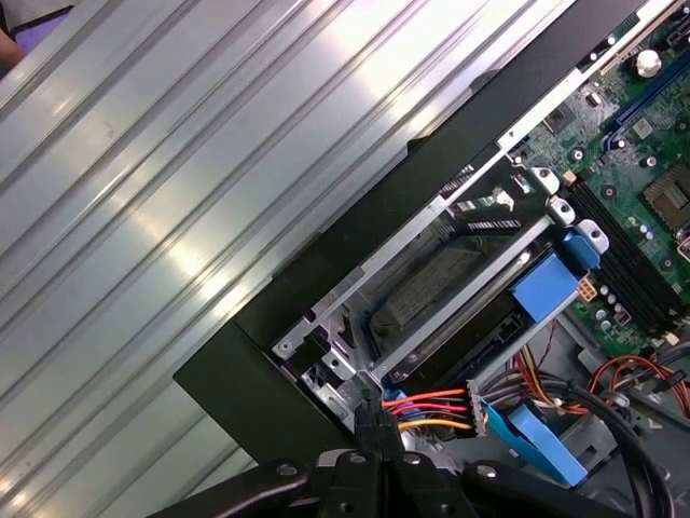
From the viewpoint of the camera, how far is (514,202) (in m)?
0.23

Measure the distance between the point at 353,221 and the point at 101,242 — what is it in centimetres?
27.0

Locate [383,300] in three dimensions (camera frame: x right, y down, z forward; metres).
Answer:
(0.032, 0.030, 0.354)

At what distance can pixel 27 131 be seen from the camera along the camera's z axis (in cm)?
34.1

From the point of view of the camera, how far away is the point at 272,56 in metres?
0.34

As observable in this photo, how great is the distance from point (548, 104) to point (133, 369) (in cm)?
35.7

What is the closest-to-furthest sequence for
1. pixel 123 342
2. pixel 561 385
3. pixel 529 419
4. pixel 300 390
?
pixel 529 419, pixel 300 390, pixel 561 385, pixel 123 342

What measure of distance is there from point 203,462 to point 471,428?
0.27 m

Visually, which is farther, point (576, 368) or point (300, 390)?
point (576, 368)

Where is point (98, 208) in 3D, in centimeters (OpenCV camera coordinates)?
(-20.3, -4.6, 34.8)

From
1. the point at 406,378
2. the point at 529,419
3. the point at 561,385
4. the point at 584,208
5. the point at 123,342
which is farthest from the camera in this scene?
the point at 123,342

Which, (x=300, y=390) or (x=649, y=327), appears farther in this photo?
(x=649, y=327)

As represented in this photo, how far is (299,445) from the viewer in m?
0.18

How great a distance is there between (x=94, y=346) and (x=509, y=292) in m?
0.33

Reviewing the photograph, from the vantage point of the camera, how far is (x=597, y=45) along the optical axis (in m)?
0.17

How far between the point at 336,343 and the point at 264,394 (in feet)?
0.15

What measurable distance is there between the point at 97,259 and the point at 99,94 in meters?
0.13

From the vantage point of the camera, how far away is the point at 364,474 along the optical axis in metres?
0.10

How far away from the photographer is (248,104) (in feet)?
1.13

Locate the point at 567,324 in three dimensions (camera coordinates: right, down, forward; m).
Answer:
(0.189, 0.051, 0.359)

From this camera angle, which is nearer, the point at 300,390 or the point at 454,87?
the point at 300,390

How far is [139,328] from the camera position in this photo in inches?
14.06

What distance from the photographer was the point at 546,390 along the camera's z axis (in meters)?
0.31
